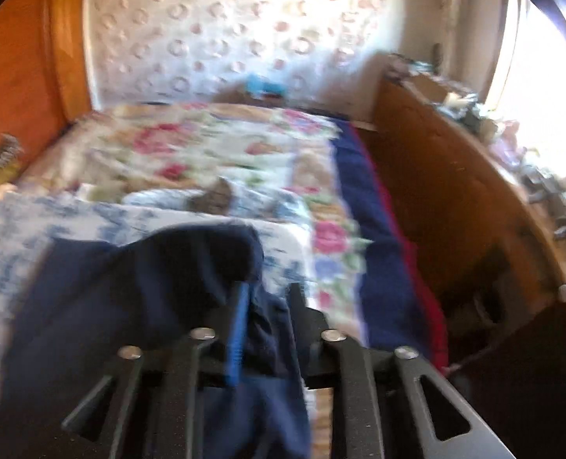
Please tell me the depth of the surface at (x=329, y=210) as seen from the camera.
65.9 centimeters
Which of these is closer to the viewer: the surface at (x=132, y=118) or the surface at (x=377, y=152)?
the surface at (x=132, y=118)
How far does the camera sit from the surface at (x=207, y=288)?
13.6 centimeters
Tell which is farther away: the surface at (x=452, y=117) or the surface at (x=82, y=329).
the surface at (x=452, y=117)
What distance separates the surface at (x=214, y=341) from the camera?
7.0 centimeters
